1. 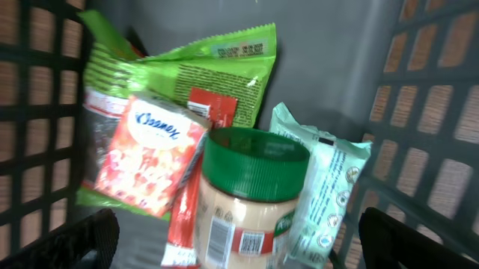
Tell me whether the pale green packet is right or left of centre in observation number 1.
right
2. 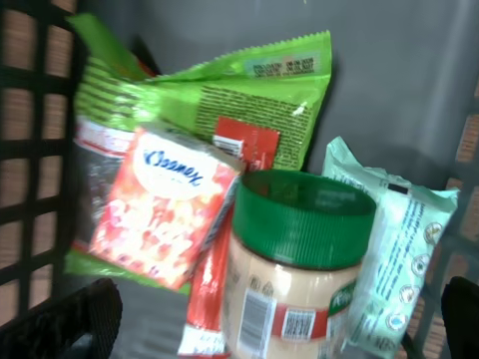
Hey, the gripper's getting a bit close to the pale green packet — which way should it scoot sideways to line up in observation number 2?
right
